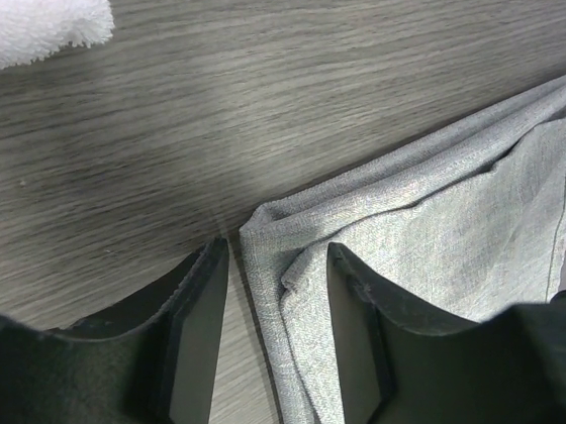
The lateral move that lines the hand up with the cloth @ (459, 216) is 10 cm to the right.
